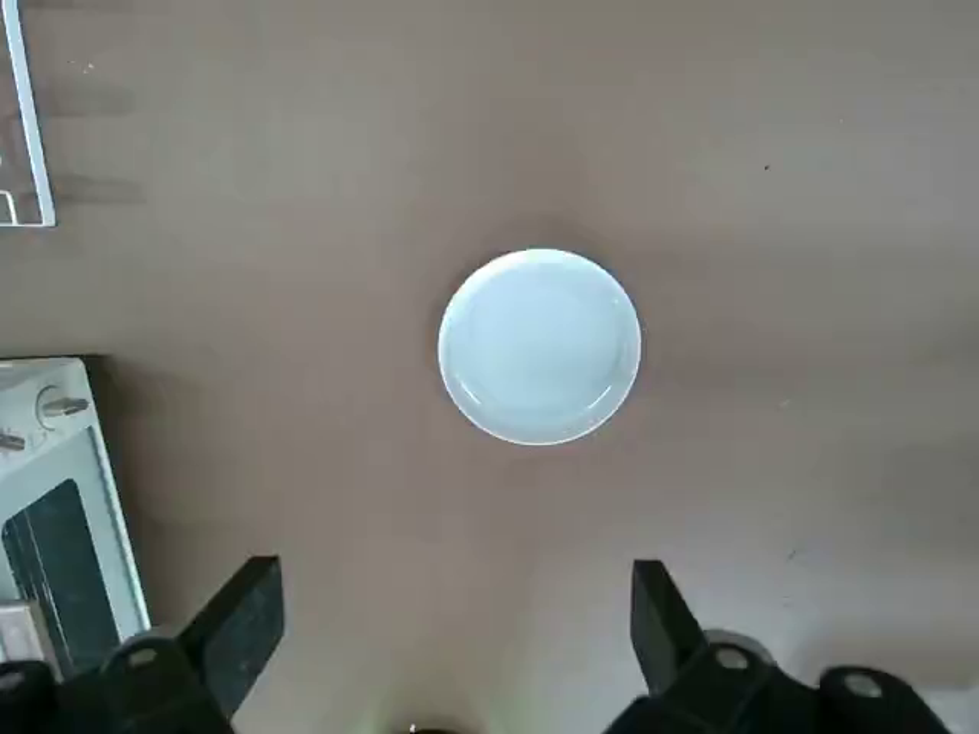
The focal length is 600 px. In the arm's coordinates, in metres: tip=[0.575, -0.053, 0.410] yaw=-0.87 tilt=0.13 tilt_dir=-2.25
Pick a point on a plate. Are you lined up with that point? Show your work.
Plate: pixel (539, 335)
Spot straight below the gripper: (479, 317)
Offset right in the picture ≈ 0.055 m
Offset up in the picture ≈ -0.018 m
Picture right, in the arm's axes = (cos(yaw), sin(yaw)) = (cos(-0.87), sin(-0.87)) = (0.645, -0.764)
Picture up, in the arm's axes = (-sin(yaw), cos(yaw)) = (0.764, 0.645)
Move = offset right * picture right + offset up * picture up = 0.055 * (0.645, -0.764) + (-0.018) * (0.764, 0.645) = (0.022, -0.054) m
Target = tip + move = (0.575, -0.053) + (0.022, -0.054) = (0.597, -0.107) m
Distance to move = sqrt(0.022^2 + (-0.054)^2) = 0.058 m
Lined up (within 0.02 m)? 0.058 >= 0.02, so no
